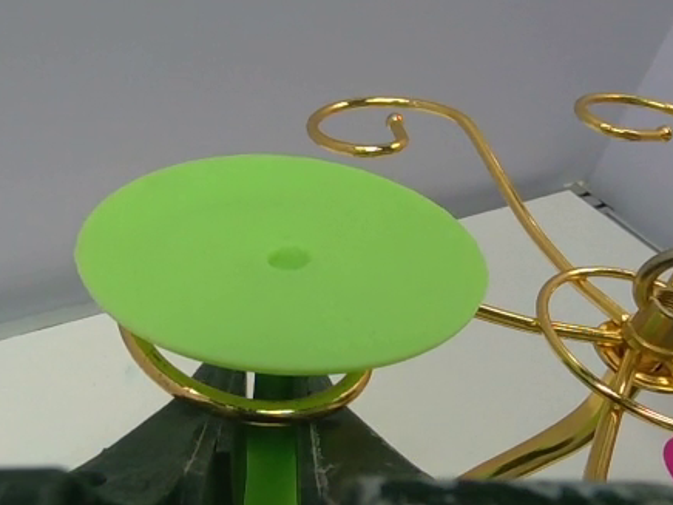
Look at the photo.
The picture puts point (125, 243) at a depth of 12 centimetres.
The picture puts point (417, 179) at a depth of 75 centimetres.
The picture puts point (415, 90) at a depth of 65 centimetres.
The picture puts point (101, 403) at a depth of 47 centimetres.
